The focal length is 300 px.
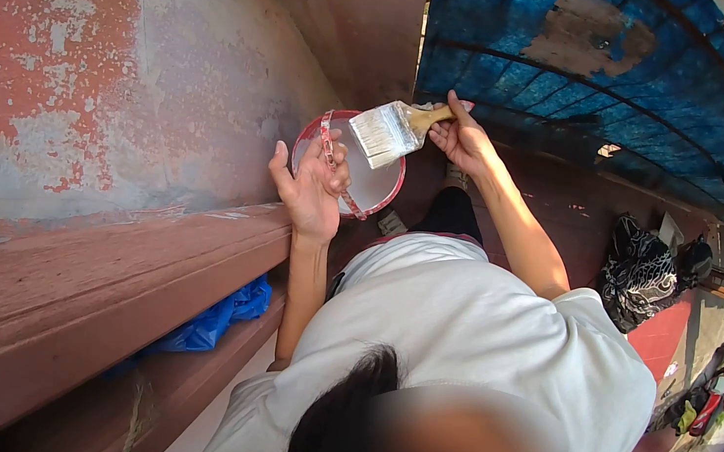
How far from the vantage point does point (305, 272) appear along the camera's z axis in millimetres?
354

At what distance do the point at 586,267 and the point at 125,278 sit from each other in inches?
72.89

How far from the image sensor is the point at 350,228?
140.8 centimetres

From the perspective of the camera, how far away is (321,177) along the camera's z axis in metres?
0.35

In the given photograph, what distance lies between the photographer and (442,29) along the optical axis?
0.44 metres

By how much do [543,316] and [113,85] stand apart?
0.39 metres

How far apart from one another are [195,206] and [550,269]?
18.50 inches

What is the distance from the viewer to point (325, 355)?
23.5 cm

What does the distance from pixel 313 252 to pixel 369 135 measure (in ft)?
0.55

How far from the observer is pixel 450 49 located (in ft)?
1.72

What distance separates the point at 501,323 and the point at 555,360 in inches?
2.14

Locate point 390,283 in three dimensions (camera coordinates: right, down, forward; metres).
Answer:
(0.028, 0.055, 0.287)

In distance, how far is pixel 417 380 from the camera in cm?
17.9

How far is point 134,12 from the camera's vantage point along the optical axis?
0.15 meters

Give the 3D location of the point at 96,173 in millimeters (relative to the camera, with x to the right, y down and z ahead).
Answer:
(-214, -40, 172)

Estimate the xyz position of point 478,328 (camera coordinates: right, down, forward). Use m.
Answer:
(0.087, 0.076, 0.203)

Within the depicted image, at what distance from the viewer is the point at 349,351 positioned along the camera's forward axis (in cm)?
22.9

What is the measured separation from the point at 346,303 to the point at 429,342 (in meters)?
0.10
